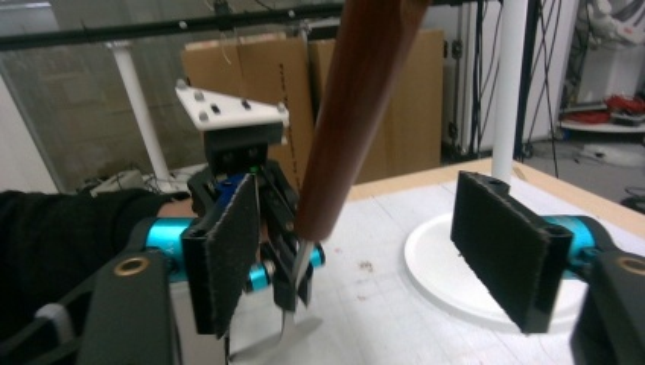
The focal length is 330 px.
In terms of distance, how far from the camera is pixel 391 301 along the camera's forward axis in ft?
1.189

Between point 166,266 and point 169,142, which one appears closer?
point 166,266

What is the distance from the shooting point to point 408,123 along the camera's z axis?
2004 millimetres

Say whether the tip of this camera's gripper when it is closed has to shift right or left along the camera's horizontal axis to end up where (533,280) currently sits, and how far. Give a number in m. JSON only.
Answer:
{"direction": "right", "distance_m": 0.036}

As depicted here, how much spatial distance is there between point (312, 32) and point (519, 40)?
1936 millimetres

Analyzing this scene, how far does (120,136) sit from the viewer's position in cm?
247.4

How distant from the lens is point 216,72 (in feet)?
5.329

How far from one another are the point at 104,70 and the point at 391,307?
2695 mm

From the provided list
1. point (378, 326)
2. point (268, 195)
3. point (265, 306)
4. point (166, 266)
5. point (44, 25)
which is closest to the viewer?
point (166, 266)

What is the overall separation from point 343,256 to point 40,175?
9.461ft

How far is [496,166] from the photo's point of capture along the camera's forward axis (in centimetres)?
34.6

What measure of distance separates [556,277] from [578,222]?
0.016m

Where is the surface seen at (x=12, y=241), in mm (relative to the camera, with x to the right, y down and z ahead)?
(-320, 61, 339)

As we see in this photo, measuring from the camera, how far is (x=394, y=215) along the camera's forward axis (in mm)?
530

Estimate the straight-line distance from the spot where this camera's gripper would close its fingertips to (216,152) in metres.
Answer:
0.142

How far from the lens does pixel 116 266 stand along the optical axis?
6.1 centimetres

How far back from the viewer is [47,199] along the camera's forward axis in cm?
37.1

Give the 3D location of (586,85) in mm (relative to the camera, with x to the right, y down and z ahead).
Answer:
(2186, -797, 2718)

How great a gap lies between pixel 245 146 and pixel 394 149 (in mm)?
1877

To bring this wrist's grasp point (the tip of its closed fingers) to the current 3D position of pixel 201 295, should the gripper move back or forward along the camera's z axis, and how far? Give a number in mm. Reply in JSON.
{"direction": "back", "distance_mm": 44}

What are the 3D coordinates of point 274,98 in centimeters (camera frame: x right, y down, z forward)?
(-22.9, -39.9, 157.3)

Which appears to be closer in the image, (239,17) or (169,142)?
(239,17)

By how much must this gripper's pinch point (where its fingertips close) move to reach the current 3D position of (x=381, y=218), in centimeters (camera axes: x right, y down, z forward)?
(8.4, 5.1, 41.3)

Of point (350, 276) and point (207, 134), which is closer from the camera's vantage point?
point (207, 134)

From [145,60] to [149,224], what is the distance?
271.8 cm

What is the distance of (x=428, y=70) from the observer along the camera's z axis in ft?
6.414

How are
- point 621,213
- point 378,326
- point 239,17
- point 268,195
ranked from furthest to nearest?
point 239,17, point 621,213, point 378,326, point 268,195
